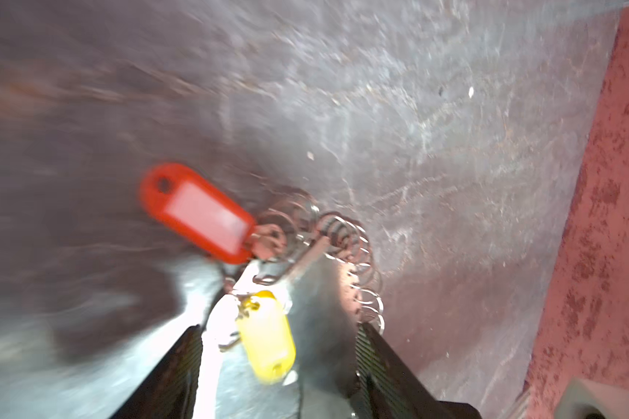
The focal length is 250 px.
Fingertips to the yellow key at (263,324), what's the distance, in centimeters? 2.5 centimeters away.
